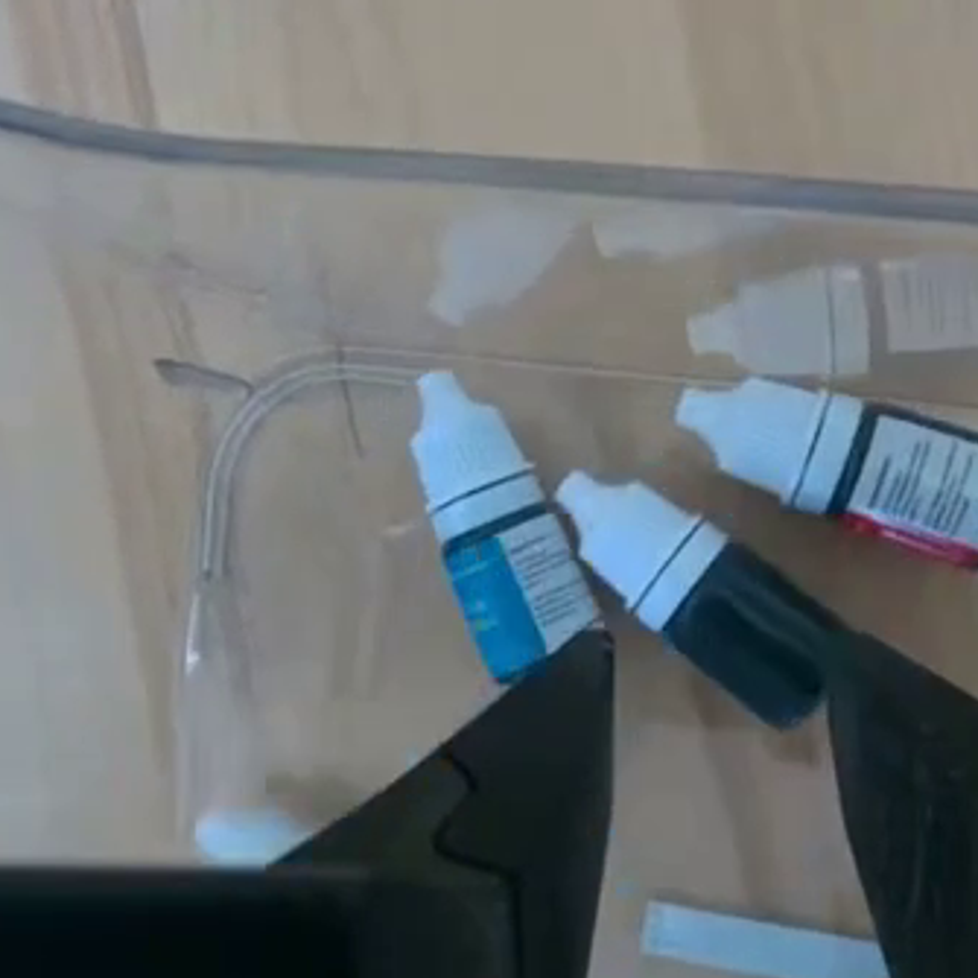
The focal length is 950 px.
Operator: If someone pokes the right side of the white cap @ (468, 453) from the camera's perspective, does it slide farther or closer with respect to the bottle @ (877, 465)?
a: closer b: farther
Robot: b
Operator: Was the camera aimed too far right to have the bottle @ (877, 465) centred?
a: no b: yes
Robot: a
